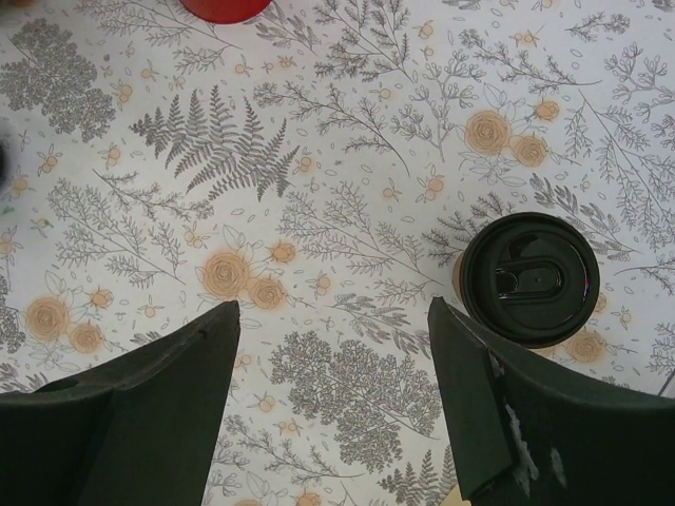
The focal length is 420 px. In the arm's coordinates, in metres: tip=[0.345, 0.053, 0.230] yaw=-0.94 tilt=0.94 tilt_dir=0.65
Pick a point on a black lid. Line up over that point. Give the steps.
Black lid: pixel (531, 274)
Spot straight below the gripper: (346, 295)
Gap right in the image ≈ 0.119 m
Gap up in the image ≈ 0.016 m
Image right, in the arm's axes = (cos(yaw), sin(yaw)) = (cos(-0.94), sin(-0.94)) = (0.590, -0.808)
Image up, in the arm's axes = (-sin(yaw), cos(yaw)) = (0.808, 0.590)
Move = gap right × image right + gap up × image up = 0.119 × (0.590, -0.808) + 0.016 × (0.808, 0.590) = (0.083, -0.087) m
Target = tip + move = (0.345, 0.053) + (0.083, -0.087) = (0.428, -0.034) m
Distance to move = √(0.083² + (-0.087)²) = 0.120 m
Already lined up (within 0.02 m)? 0.120 ≥ 0.02, so no
